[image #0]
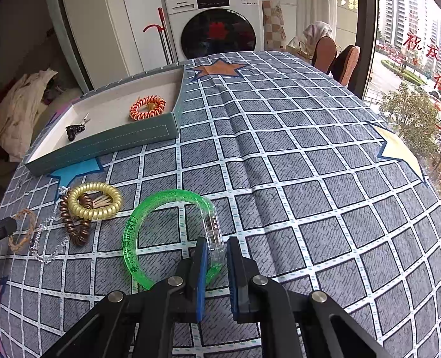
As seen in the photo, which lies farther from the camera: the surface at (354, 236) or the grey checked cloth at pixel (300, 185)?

the grey checked cloth at pixel (300, 185)

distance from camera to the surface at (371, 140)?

roughly 19.9 cm

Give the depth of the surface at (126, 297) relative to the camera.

roughly 5.9 cm

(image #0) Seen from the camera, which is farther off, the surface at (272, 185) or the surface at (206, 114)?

the surface at (206, 114)

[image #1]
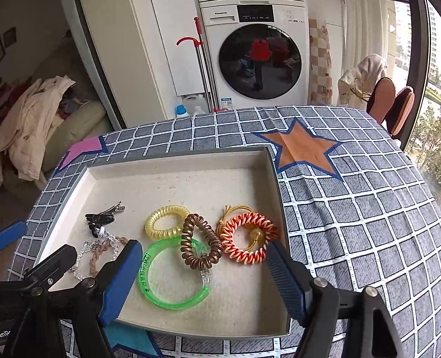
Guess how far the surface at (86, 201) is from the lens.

roughly 26.4 cm

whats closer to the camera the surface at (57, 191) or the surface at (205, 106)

the surface at (57, 191)

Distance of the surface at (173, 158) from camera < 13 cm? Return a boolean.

false

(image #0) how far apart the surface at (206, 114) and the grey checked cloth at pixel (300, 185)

roughly 16.0 cm

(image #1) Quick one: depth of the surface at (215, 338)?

roughly 10.8 cm

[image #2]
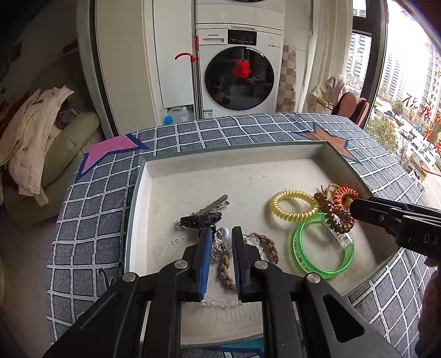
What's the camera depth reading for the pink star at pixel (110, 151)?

roughly 29.0 cm

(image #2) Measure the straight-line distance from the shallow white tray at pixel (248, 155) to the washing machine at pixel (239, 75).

roughly 103.4 cm

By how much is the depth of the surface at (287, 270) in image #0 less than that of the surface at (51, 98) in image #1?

58.8 cm

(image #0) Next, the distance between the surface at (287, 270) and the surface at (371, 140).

roughly 21.1 cm

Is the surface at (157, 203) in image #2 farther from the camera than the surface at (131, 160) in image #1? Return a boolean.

false

